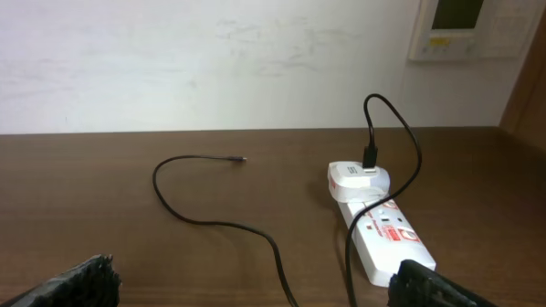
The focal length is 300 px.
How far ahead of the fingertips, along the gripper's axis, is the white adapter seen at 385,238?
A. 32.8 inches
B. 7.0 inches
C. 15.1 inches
B
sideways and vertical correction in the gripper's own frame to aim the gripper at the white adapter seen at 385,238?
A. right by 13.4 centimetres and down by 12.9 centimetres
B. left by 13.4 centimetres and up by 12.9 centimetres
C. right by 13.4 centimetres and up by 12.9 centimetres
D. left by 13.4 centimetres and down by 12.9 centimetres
A
